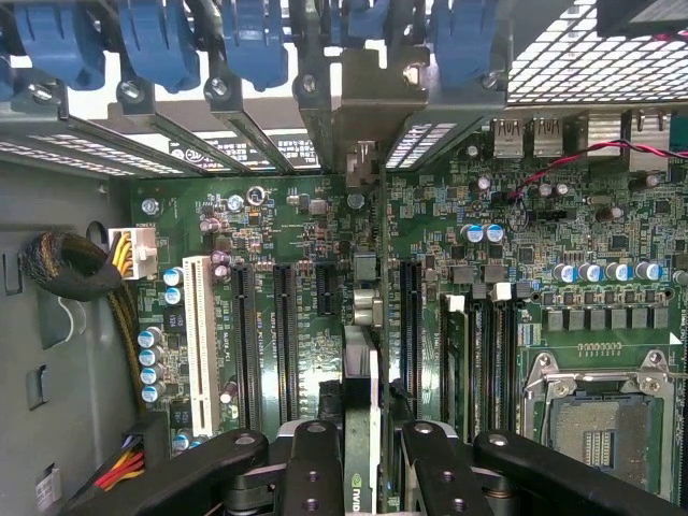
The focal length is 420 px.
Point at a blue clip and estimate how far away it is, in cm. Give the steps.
Location: (161, 43)
Edge pixels: (127, 52), (192, 35)
Size in pixels = √((192 - 127)² + (52 - 35)²) = 67 px
Actual size ≈ 1.3 cm
Distance = focal length · actual size / size in pixels = 420 · 1.3 / 67 = 8.1 cm
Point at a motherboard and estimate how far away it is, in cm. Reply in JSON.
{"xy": [280, 216], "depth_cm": 20.7}
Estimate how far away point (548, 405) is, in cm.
19.3
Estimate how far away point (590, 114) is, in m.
0.175
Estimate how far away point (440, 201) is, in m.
0.206
